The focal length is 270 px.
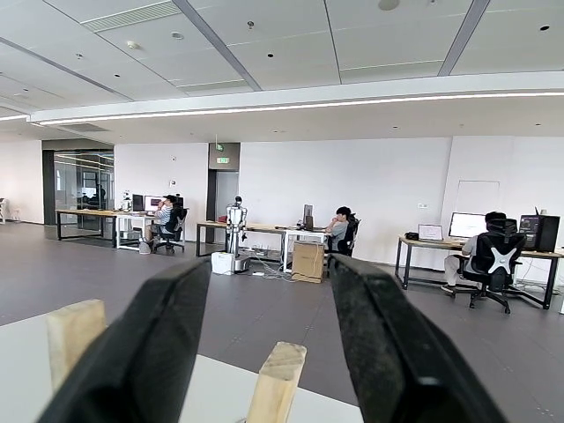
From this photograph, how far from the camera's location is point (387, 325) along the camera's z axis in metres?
0.060

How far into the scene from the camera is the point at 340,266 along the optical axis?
88mm

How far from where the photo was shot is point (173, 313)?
6.8 centimetres

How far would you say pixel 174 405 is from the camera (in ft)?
0.228

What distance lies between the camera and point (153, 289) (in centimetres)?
6.9

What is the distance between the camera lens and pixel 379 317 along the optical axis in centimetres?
6.2

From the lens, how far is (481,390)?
0.172ft

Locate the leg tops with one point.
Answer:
(274, 379)

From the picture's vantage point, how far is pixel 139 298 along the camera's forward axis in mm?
67
